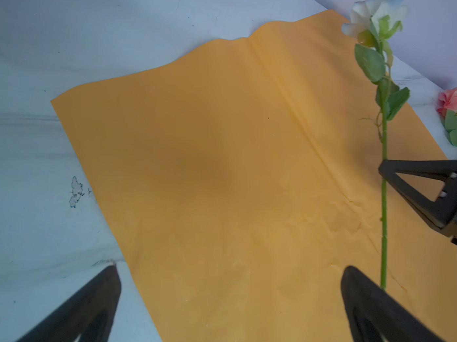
Query: Is the robot's tool lined up with the orange wrapping paper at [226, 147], allowing 20 mm of error?
Result: No
Query: How far ahead of your fingertips is the orange wrapping paper, counting only the way the gripper faces? Answer in millimetres. A rough figure will do.
Result: Roughly 194 mm
